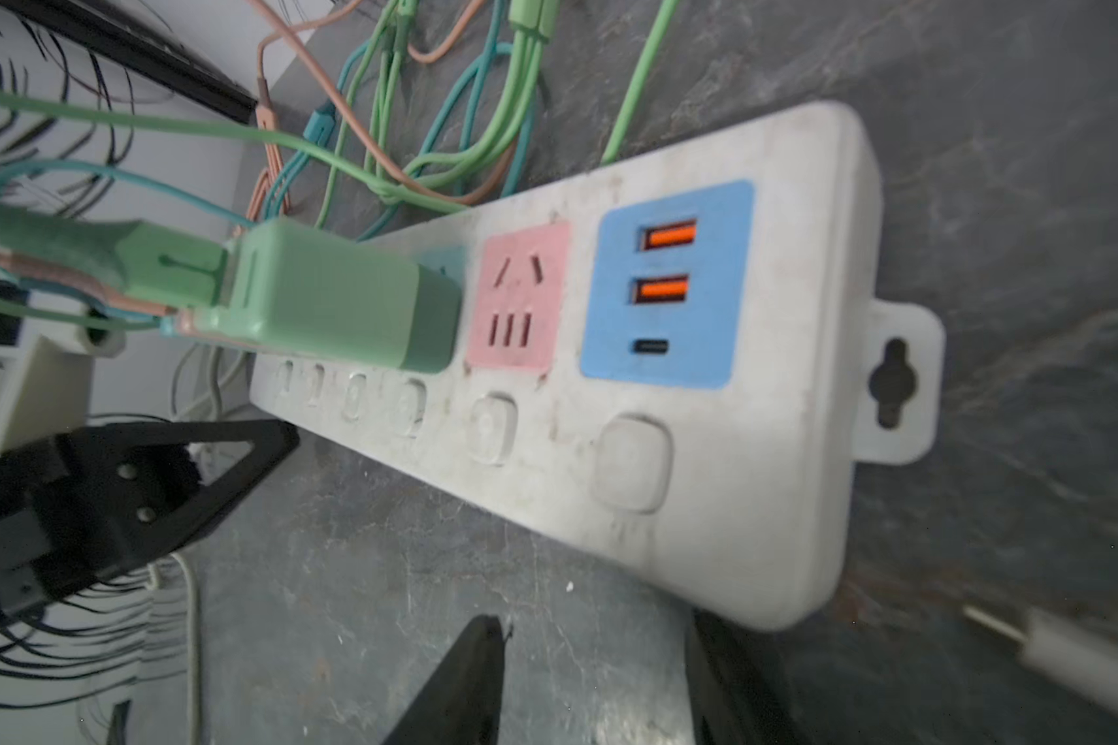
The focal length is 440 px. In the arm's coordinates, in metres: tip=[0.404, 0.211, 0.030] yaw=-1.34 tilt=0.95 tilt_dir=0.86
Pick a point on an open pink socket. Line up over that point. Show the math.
Open pink socket: at (520, 303)
Spot straight below the gripper: (637, 615)
Offset right in the image ≈ -0.010 m
Offset up in the image ≈ 0.070 m
Image right, in the arm's axes = (cos(yaw), sin(yaw)) = (cos(-1.34), sin(-1.34)) = (0.229, -0.973)
Image up, in the arm's axes = (-sin(yaw), cos(yaw)) = (0.973, 0.229)
Move = offset right * image right + offset up * image up = -0.010 * (0.229, -0.973) + 0.070 * (0.973, 0.229) = (0.066, 0.026) m
Target = tip + move = (0.404, 0.211) + (0.066, 0.026) = (0.470, 0.237) m
Length of the move = sqrt(0.066^2 + 0.026^2) = 0.071 m
Lined up before the move (within 0.02 m)? 0.071 >= 0.02, so no
